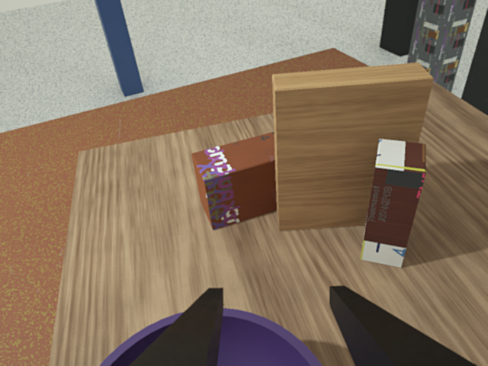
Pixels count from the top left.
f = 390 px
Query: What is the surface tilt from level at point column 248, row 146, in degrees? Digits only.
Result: 0
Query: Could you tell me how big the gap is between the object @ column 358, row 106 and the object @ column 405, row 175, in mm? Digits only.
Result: 5
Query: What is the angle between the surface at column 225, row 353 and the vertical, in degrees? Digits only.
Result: 31
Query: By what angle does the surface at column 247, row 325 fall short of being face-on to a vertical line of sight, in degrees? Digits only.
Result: 85
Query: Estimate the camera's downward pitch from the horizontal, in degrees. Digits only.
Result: 39
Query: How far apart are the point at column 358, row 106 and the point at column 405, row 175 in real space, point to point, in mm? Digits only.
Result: 49
